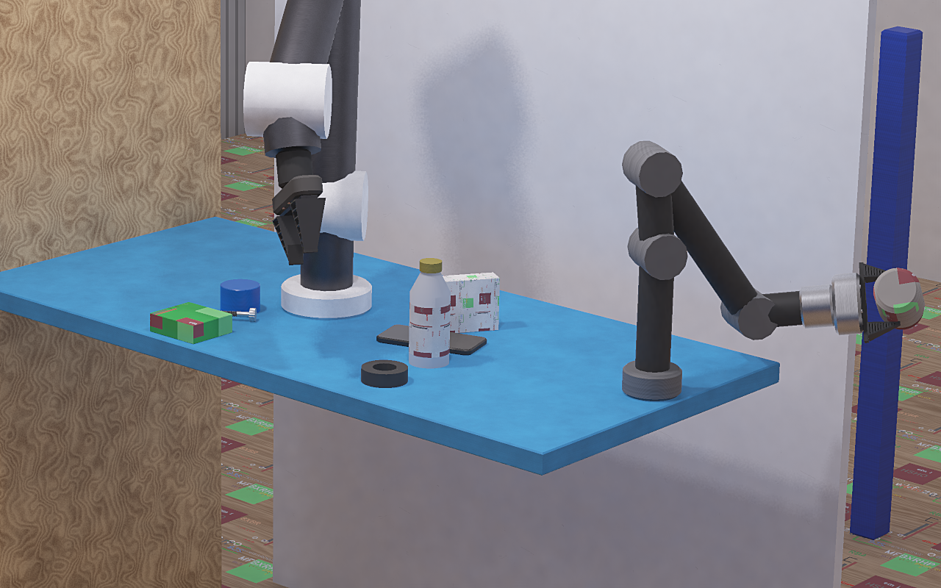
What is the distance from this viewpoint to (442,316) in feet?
12.765

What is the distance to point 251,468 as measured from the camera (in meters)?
5.472

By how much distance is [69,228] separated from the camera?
4389 mm

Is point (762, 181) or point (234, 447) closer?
point (762, 181)

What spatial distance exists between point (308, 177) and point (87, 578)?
41.47 inches

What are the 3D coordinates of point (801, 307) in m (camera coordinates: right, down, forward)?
(0.439, 0.018, 3.894)

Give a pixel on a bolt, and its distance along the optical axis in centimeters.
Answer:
(245, 314), 408.6 centimeters

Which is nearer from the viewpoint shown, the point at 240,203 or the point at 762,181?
the point at 762,181

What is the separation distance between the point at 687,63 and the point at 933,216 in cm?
271.2

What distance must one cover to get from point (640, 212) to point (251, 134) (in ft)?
1.745

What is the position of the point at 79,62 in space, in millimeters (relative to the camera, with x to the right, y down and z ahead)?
(-577, -342, 4336)

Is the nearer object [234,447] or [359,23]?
[359,23]

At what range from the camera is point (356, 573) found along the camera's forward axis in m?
4.804

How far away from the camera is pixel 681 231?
3.792m

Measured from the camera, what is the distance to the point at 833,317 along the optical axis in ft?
12.772

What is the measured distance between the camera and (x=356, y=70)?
4099 mm

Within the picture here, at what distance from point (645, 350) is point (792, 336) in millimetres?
411

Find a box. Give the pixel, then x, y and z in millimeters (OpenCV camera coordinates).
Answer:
(473, 302), at (5, 12, 4053)

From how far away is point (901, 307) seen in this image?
3844 millimetres
